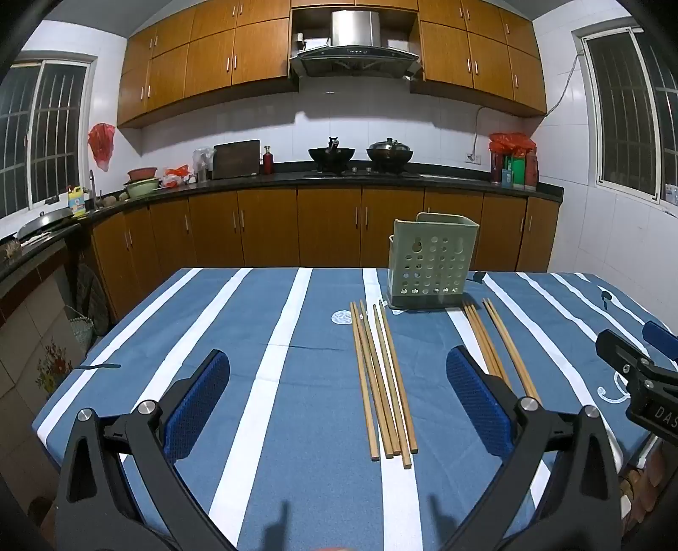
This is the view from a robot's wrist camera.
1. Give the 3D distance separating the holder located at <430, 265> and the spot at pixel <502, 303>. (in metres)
Just about 0.184 m.
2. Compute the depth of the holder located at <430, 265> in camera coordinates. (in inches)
The camera is 15.2 in from the holder located at <430, 265>.
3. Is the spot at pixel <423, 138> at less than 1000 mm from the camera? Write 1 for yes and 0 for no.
0
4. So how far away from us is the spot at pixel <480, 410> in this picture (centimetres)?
7.6 cm.
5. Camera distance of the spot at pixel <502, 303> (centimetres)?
Roughly 42.2 cm from the viewpoint.
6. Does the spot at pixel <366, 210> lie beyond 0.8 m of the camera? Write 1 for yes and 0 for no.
1
